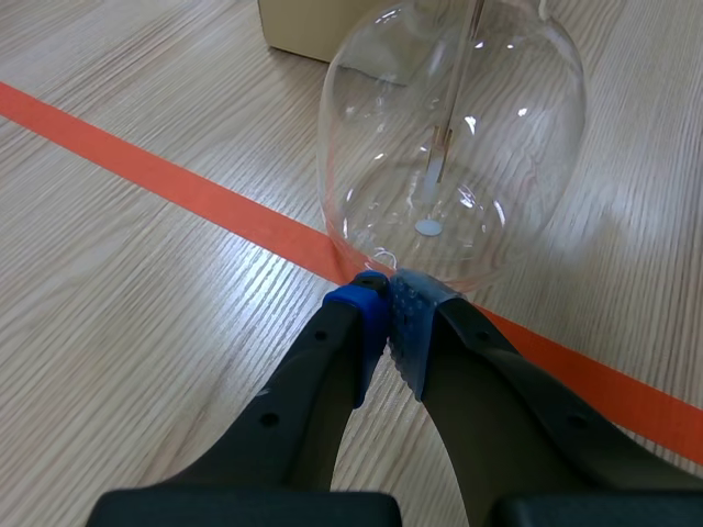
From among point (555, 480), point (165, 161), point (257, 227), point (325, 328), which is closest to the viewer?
point (555, 480)

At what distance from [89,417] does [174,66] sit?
0.681 ft

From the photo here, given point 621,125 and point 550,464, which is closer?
point 550,464

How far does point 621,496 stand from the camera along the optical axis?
45mm

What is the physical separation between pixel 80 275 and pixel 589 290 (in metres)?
0.219

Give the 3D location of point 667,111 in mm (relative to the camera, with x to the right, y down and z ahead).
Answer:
(174, -90, 238)

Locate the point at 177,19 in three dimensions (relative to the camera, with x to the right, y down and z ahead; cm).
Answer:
(-11.9, -17.0, 28.7)

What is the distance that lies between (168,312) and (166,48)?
0.615ft

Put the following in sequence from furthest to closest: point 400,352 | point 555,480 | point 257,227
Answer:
point 257,227 → point 400,352 → point 555,480

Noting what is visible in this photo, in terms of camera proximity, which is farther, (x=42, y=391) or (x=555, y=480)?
(x=42, y=391)

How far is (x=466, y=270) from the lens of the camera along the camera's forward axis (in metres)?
0.182

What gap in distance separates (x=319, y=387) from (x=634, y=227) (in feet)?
0.614

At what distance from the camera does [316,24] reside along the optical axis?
242mm

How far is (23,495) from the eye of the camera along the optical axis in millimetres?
144

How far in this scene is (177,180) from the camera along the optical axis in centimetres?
21.5

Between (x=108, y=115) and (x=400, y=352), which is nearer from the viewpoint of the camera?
(x=400, y=352)

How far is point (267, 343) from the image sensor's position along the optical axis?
17.1cm

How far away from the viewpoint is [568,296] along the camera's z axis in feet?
0.590

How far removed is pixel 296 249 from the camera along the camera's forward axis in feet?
0.633

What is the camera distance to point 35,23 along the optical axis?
11.18 inches

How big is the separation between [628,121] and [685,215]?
66 millimetres

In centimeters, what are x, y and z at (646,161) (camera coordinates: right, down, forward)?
(14.9, -5.7, 21.9)

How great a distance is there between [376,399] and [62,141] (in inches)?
8.41
